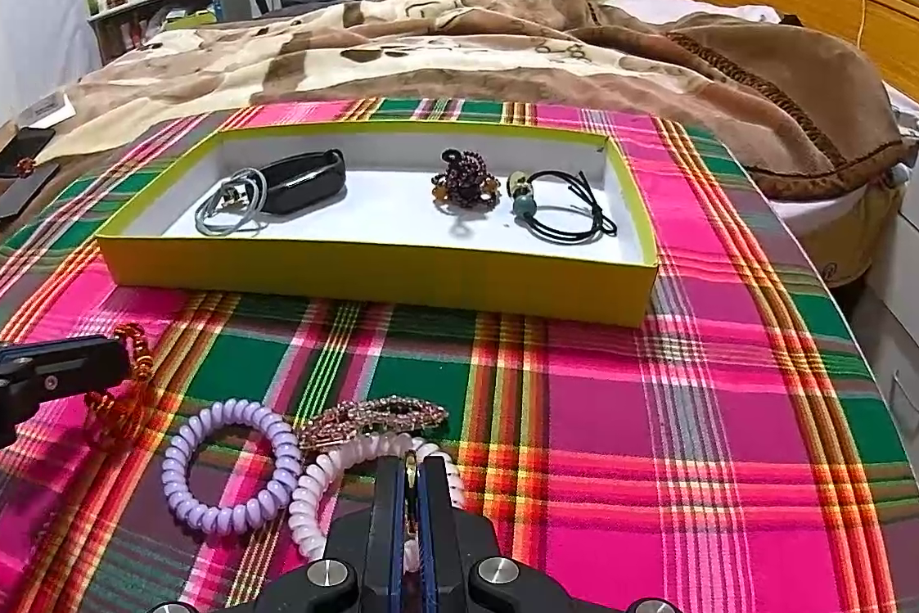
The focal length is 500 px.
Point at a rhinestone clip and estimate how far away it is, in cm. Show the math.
Location: (376, 415)
Edge pixels: (297, 433), (438, 404)
Span in the image = √((438 - 297)² + (433 - 404)²) = 144 px
Physical span ≈ 5.1 cm
Depth = focal length · physical span / span in the image = 500 · 5.1 / 144 = 17.7 cm
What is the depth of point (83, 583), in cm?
13.3
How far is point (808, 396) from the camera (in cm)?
17.0
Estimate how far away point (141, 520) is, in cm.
15.3
